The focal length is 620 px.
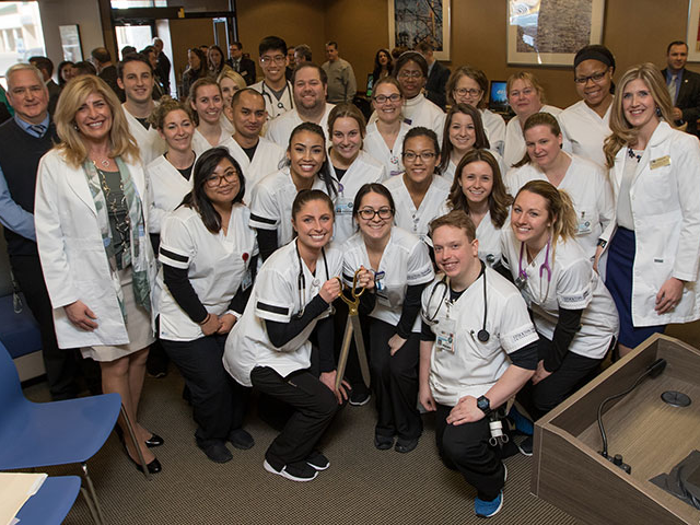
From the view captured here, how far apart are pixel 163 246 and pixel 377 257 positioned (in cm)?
96

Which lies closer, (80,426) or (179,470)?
(80,426)

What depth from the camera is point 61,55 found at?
10.6 m

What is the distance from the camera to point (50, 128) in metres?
2.98

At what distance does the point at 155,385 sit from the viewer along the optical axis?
12.2 feet

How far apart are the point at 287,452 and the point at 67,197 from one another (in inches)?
57.4

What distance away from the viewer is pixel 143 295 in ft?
9.23

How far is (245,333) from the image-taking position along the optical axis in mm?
2716

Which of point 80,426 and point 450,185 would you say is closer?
point 80,426

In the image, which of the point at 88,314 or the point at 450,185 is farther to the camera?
the point at 450,185

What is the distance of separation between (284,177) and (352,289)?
72cm

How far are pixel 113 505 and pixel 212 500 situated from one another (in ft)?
1.44

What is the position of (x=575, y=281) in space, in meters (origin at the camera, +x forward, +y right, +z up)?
(2.49, 0.89, -0.08)

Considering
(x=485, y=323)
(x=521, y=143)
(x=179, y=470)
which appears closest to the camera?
(x=485, y=323)

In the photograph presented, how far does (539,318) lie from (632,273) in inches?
18.3

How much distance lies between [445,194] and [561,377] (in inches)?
42.1

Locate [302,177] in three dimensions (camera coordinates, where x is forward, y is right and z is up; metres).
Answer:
(3.14, -0.24, 0.43)

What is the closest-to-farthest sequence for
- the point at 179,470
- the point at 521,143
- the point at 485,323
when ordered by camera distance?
1. the point at 485,323
2. the point at 179,470
3. the point at 521,143

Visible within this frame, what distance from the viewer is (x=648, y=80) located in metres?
2.65

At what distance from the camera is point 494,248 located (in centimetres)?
296

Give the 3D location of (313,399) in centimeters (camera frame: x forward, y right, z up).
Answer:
(275, -16, -60)

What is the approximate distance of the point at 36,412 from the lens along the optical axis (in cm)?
258

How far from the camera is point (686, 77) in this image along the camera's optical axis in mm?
5771
